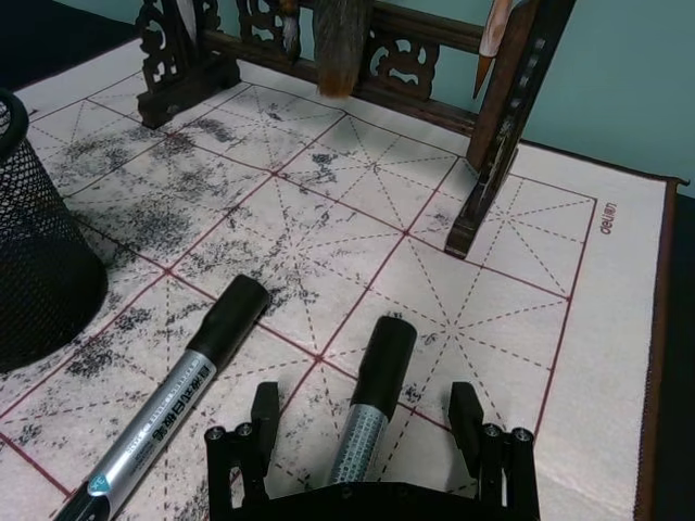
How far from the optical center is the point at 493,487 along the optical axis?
0.401 feet

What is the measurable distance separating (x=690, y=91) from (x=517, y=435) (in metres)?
0.289

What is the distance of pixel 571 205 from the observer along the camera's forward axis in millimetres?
292

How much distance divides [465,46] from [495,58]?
0.017 m

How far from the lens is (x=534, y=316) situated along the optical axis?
0.229m

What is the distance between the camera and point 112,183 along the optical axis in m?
0.290

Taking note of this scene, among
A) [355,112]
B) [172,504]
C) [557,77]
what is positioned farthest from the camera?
[355,112]

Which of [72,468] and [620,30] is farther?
[620,30]

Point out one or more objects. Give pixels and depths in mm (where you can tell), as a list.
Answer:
- calligraphy mat (327, 217): 275 mm
- water-based marker (380, 364)

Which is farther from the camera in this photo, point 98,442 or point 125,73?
point 125,73

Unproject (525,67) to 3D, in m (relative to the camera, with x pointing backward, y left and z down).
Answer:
(-0.210, -0.089, -0.096)

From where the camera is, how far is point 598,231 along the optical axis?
27.5cm

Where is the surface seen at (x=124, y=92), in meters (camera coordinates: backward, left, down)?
(-0.372, 0.193, -0.147)

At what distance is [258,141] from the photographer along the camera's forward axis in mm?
328

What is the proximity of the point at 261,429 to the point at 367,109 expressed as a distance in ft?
0.974

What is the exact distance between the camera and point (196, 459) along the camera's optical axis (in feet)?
0.581

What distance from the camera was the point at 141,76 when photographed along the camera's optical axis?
392mm

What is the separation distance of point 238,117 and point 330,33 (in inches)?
5.71
